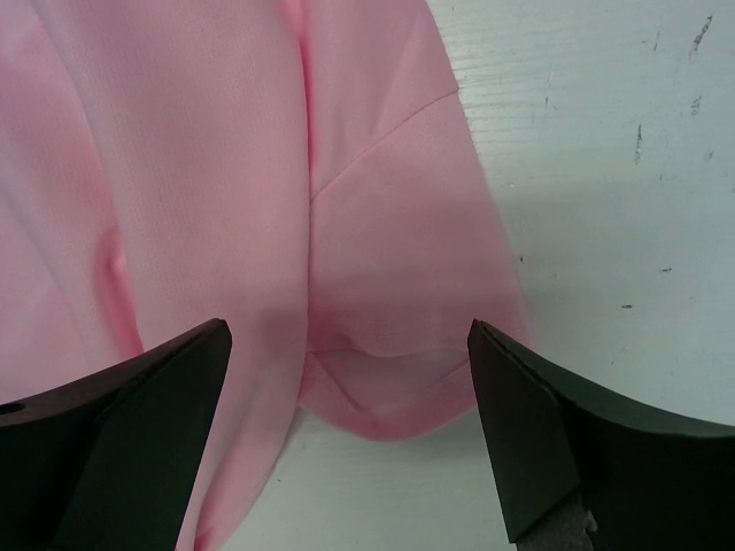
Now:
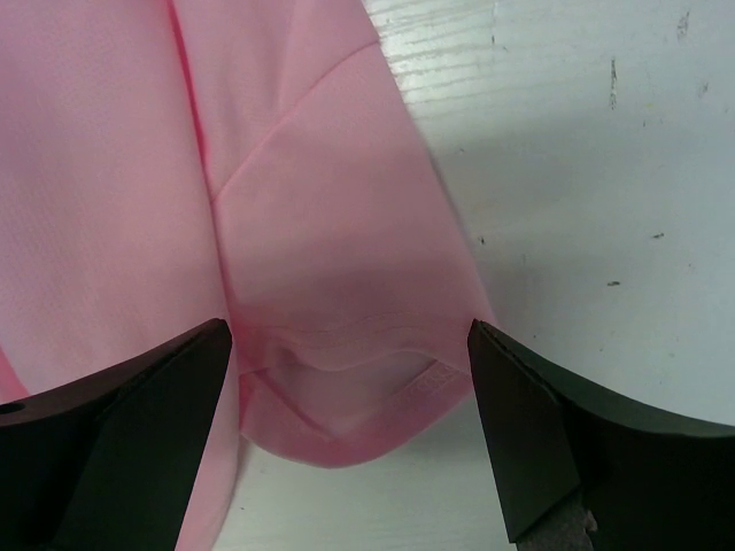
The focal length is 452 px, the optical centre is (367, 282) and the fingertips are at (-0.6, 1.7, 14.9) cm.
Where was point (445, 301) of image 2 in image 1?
[487, 306]
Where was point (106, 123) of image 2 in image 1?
[240, 129]
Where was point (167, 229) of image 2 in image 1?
[272, 219]
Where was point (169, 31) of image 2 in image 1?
[300, 65]
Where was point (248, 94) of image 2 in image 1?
[352, 120]
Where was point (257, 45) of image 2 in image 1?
[367, 83]
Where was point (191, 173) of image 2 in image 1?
[299, 176]
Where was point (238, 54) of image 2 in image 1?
[350, 89]
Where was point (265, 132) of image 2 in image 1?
[362, 151]
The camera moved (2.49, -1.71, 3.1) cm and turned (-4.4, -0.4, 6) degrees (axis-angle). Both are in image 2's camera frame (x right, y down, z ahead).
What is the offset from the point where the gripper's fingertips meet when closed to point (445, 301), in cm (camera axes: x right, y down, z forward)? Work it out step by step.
Match in image 1: (487, 306)
Lens distortion: small
Without the rotation = (487, 306) rotated by (4.4, 0.4, -6) degrees = (490, 258)
Disparity in x = 490 - 445 = 45 px
Pixels from centre = 490 - 367 = 123 px
Depth = (focal length · move right - pixels from centre · move ahead) / disparity = (452 · 2.49 - 123 · 3.1) / 45 = (1125.48 - 381.3) / 45 = 744.18 / 45 = 16.5 cm
Right of the camera = (x - centre x) · depth / focal length = (445 - 367) · 16.5 / 452 = 2.8 cm
Down from the camera = (y - centre y) · depth / focal length = (301 - 282) · 16.5 / 452 = 0.7 cm
From the fingertips = (right, down, depth) - fingertips = (2.8, 0.7, 16.5) - (-0.6, 1.7, 14.9) = (3.4, -1.0, 1.6) cm
Between the fingers? no
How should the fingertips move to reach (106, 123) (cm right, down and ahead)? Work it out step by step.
Match in image 1: (240, 129)
Lens distortion: small
Without the rotation = (240, 129) rotated by (4.4, 0.4, -6) degrees = (222, 104)
Disparity in x = 222 - 106 = 116 px
Pixels from centre = 222 - 367 = -145 px
Depth = (focal length · move right - pixels from centre · move ahead) / disparity = (452 · 2.49 - (-145) · 3.1) / 116 = (1125.48 - (-449.5)) / 116 = 1574.98 / 116 = 13.6 cm
Right of the camera ≈ -8.0 cm
Down from the camera ≈ -4.9 cm
From the fingertips = (right, down, depth) - fingertips = (-8.0, -4.9, 13.6) - (-0.6, 1.7, 14.9) = (-7.4, -6.6, -1.3) cm
Between the fingers? no
